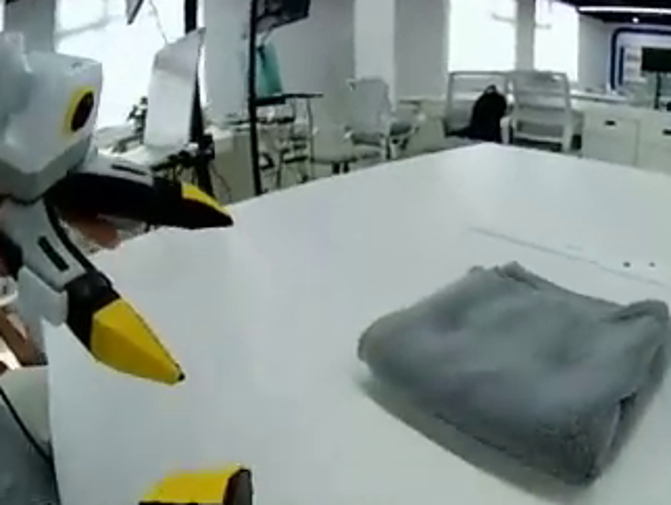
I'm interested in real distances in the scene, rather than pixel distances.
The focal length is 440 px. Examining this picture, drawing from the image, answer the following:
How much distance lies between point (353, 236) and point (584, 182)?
0.508m

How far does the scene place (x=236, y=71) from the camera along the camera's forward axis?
14.880 ft

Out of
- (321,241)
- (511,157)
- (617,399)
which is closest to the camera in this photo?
(617,399)

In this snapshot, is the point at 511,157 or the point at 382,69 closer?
the point at 511,157

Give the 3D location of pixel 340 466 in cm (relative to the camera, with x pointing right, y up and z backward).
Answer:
(-0.4, -12.9, -25.2)

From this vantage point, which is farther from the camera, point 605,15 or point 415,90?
point 605,15

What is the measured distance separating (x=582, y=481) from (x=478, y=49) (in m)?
6.219

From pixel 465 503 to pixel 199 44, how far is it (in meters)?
0.916

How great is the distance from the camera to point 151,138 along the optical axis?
1037 mm

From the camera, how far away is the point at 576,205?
647mm

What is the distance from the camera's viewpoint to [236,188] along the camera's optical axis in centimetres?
239.0

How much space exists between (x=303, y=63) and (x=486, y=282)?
4.952m

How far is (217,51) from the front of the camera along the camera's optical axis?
4.393 meters

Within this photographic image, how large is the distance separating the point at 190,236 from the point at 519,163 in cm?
74.9

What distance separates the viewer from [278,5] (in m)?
1.862

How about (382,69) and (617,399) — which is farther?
(382,69)

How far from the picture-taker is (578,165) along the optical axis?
0.913m

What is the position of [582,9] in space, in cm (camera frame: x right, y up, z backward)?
(344.0, 391.3, -532.2)

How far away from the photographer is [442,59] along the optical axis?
4.456 meters

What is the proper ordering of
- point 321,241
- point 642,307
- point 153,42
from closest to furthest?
point 642,307 → point 321,241 → point 153,42

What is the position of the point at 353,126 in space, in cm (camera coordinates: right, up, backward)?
(10.8, 105.9, -366.2)

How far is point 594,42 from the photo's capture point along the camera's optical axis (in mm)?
5263

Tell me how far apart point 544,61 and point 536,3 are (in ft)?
3.163
